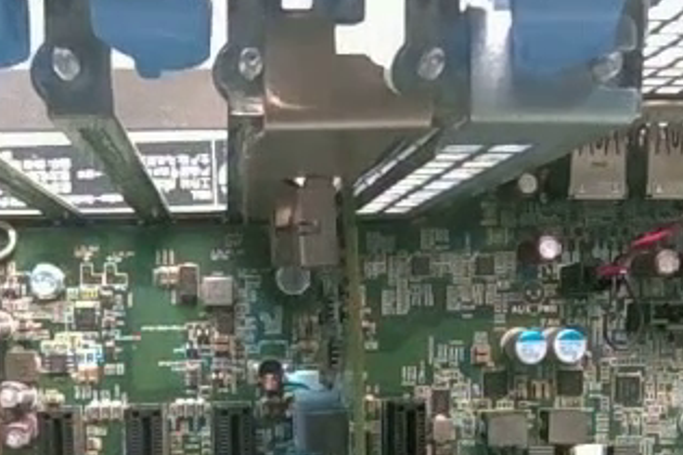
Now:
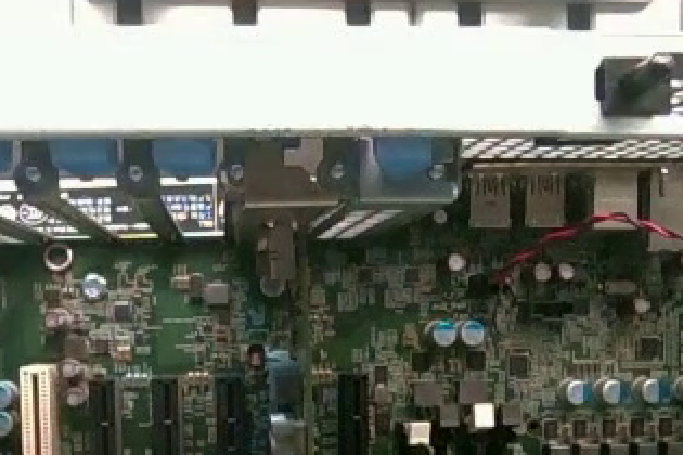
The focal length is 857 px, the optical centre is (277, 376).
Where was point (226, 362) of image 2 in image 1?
[229, 386]
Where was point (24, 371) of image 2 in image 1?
out of view
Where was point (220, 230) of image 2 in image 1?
[221, 203]
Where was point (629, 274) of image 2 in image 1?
out of view
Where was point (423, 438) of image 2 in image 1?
out of view
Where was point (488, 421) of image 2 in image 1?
out of view
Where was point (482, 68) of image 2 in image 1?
out of view
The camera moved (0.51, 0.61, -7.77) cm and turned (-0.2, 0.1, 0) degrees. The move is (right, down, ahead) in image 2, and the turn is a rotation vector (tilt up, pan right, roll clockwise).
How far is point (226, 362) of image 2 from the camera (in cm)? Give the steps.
Same point in image 1: (229, 386)
Lens distortion: small
With the camera's turn undone = (229, 386) rotated by (0.2, -0.1, 0) degrees = (228, 383)
Shift in y = 383 - 362 = 21 px
Pixels from centre = 383 - 376 = 7 px
Depth = (focal length * move down - pixels from centre * move ahead) / shift = (857 * 0.61 - 7 * (-7.77)) / 21 = (522.77 - (-54.39)) / 21 = 577.16 / 21 = 27.5 cm
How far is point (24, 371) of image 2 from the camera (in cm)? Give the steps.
Same point in image 1: out of view, so can't triangulate
Depth: about 26.8 cm
